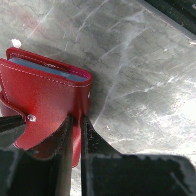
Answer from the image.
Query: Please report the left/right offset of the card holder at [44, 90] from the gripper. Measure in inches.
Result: Roughly 1.0 in left for the card holder at [44, 90].
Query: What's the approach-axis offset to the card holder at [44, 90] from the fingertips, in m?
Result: 0.007 m.
